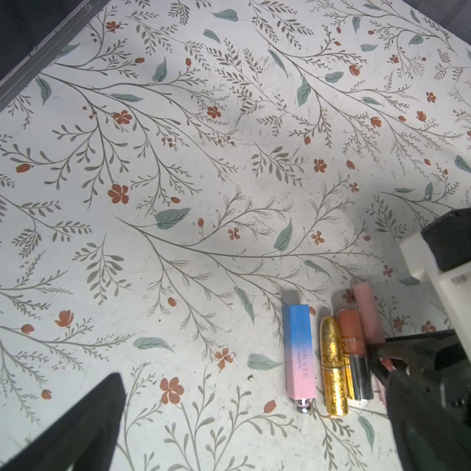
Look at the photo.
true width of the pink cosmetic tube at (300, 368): 2.4 cm
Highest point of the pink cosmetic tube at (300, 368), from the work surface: 2.0 cm
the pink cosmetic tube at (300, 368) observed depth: 21.8 cm
